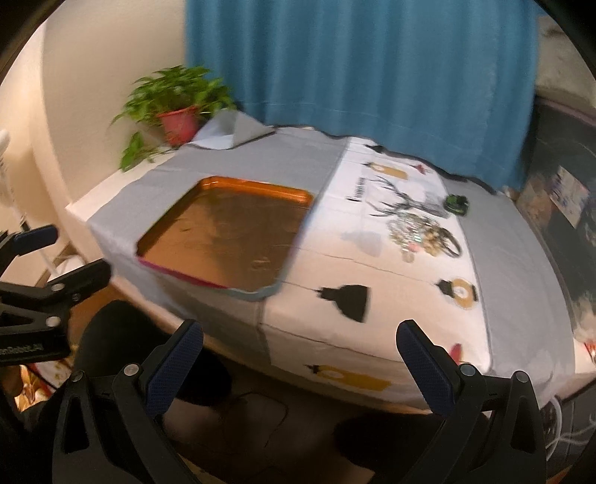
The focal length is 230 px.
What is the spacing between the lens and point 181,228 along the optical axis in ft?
1.184

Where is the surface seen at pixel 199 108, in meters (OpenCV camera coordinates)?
(-0.322, -0.469, 0.590)

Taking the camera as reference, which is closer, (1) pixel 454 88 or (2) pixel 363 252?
(2) pixel 363 252

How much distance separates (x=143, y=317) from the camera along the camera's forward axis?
290 millimetres

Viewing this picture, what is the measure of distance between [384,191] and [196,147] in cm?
59.5

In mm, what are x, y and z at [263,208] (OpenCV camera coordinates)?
(-64, -79, 406)

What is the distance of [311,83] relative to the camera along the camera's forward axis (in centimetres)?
62.9

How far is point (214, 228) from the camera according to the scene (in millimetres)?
361

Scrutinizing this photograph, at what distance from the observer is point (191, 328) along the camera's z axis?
0.096 metres

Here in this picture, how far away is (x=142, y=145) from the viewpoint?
588 mm

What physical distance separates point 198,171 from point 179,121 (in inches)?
9.65

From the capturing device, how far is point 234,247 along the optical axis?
0.332m

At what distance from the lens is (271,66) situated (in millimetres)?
578

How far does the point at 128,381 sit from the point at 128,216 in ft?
1.505

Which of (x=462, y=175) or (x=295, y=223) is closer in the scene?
(x=295, y=223)

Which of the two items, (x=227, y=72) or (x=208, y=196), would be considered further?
(x=227, y=72)

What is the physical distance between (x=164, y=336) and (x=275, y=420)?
461mm

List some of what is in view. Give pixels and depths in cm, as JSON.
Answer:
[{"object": "empty copper tray", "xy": [209, 186], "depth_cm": 45.9}]
